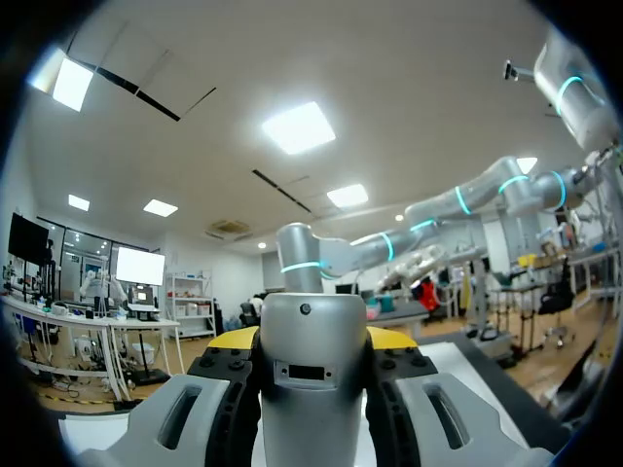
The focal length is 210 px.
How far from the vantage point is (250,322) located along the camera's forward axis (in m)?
4.648

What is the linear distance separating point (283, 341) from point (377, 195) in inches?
149.29

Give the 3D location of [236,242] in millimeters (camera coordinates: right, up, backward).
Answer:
(-2101, -56, -5126)

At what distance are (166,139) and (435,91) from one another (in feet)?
9.394

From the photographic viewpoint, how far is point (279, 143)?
2.040 m

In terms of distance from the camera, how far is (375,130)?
80.47 inches

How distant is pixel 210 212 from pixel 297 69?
3097 mm

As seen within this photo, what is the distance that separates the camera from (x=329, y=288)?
486.0 cm

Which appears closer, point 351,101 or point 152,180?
point 351,101

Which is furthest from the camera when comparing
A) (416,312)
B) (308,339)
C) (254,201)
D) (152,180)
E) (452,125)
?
(254,201)

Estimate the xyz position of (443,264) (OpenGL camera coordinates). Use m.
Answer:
(1.104, -0.205, -1.546)

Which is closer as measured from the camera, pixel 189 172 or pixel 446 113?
pixel 446 113

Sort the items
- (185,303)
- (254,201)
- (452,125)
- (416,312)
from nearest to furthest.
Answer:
(416,312), (452,125), (254,201), (185,303)

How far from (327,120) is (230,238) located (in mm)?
4217

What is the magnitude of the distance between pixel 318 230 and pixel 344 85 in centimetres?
360.4

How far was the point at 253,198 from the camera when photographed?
334.4 cm

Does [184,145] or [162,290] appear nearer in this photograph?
[184,145]

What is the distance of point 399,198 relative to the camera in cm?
376.4

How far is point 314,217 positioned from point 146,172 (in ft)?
11.004

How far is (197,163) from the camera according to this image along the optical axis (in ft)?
7.180

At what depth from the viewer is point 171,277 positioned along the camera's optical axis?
380.1 centimetres

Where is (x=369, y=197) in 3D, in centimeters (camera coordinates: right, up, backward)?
(98.3, 79.1, -369.0)

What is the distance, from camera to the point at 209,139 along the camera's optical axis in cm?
185.8
